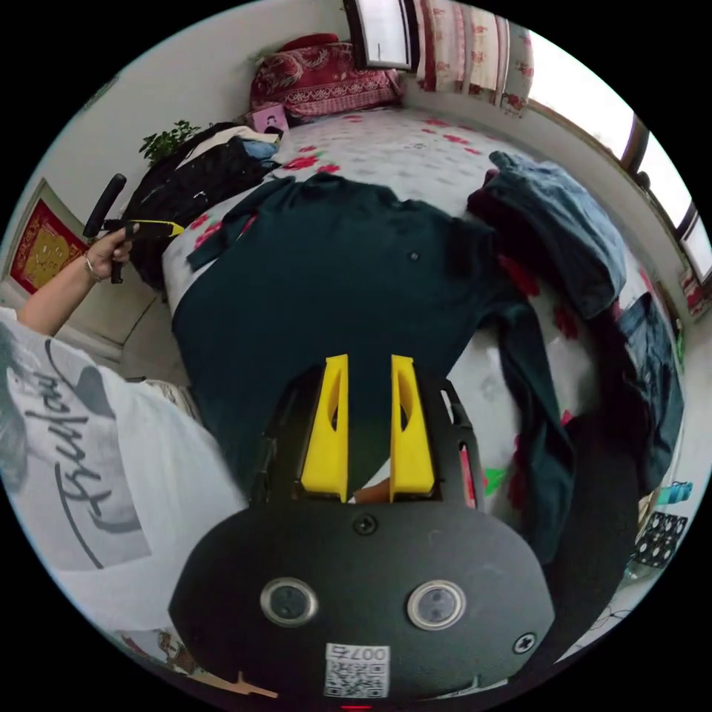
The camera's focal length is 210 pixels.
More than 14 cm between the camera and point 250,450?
Yes.
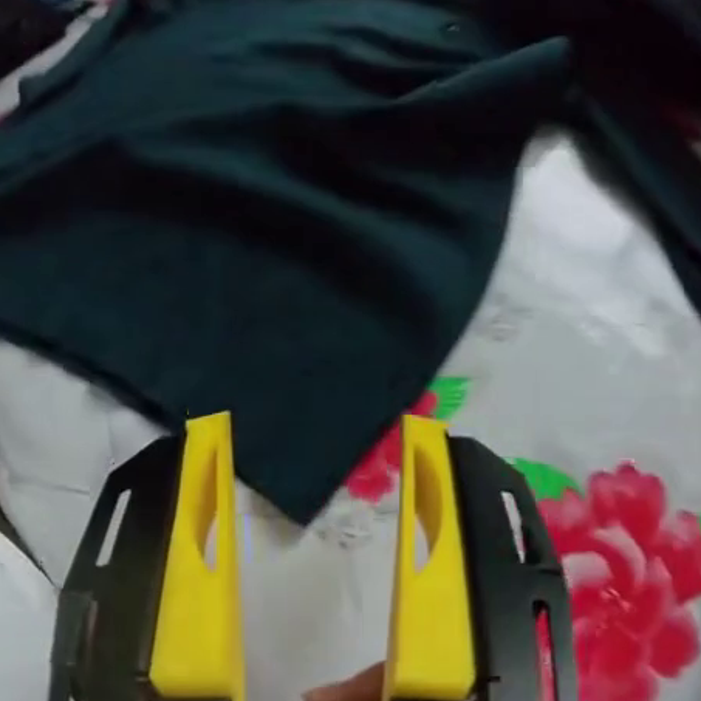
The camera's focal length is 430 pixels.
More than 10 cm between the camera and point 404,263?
Yes.
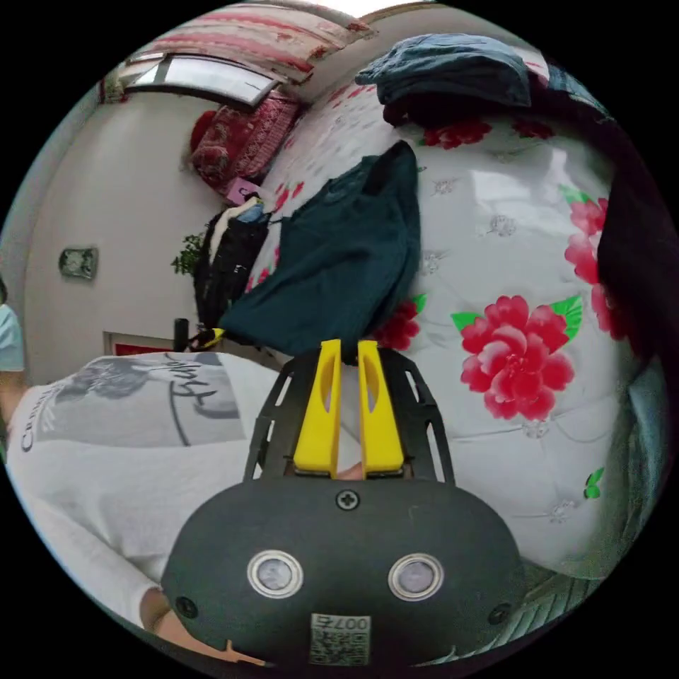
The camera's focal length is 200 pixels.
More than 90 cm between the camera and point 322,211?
No.
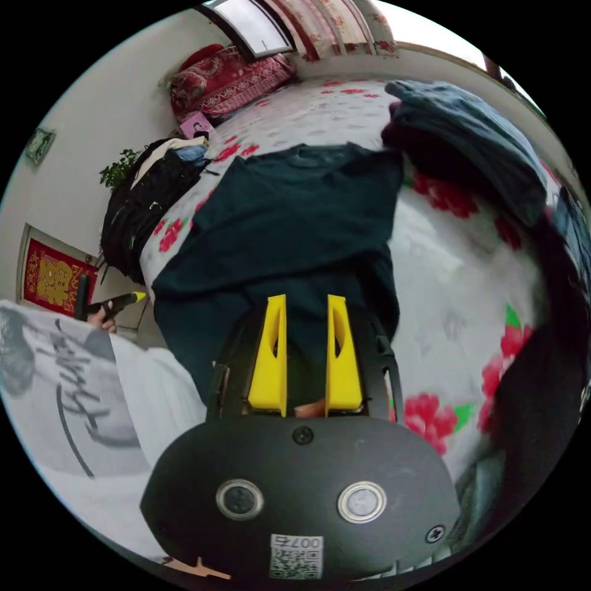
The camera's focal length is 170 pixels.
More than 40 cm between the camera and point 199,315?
No.
